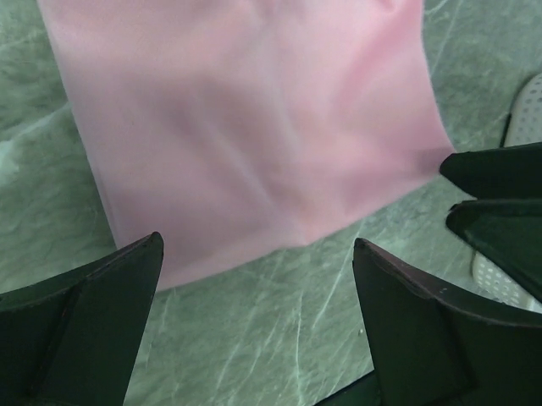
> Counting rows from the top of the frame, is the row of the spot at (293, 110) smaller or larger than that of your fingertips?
smaller
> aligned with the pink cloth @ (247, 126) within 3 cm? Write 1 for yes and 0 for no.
1
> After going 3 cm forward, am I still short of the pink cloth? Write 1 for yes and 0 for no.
1
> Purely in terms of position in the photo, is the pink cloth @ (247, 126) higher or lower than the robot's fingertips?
higher
